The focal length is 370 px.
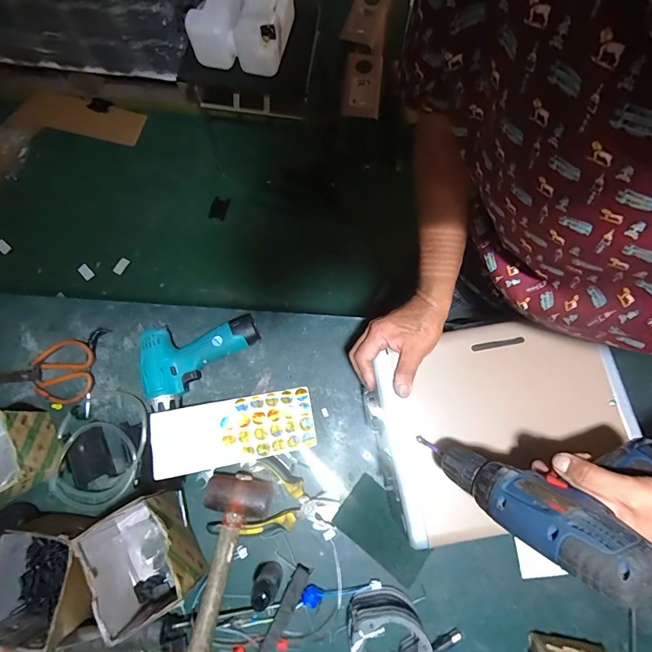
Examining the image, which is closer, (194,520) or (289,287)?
(194,520)

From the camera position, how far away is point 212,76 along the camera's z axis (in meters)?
1.140

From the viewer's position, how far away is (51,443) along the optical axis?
23.25 inches

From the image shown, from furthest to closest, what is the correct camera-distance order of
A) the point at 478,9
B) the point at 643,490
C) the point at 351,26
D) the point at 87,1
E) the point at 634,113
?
the point at 351,26 > the point at 87,1 > the point at 643,490 > the point at 478,9 > the point at 634,113

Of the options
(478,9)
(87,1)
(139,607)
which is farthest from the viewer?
(87,1)

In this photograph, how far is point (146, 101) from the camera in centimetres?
156.8

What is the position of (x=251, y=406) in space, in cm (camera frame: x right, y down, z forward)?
(-12.3, 13.2, 60.7)

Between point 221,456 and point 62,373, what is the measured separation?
310 mm

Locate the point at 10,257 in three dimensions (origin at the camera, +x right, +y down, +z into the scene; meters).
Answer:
(-1.207, -0.262, 1.417)

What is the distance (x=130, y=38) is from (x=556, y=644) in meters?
1.993

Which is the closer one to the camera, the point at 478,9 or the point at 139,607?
the point at 478,9

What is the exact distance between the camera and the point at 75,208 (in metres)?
1.509

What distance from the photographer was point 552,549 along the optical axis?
0.300 meters

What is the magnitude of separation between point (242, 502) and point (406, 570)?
263 millimetres

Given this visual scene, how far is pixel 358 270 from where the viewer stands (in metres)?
1.454

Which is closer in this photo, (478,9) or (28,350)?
(478,9)

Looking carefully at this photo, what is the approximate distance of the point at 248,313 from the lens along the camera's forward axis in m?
0.658

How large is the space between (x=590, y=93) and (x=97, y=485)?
73.5cm

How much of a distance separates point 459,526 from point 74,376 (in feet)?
2.071

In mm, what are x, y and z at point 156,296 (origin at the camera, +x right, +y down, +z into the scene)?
(-642, -111, 1400)

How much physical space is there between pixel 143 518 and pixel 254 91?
48.78 inches

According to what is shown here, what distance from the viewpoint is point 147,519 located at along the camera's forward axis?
0.580 meters

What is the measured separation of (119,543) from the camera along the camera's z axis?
0.560 meters
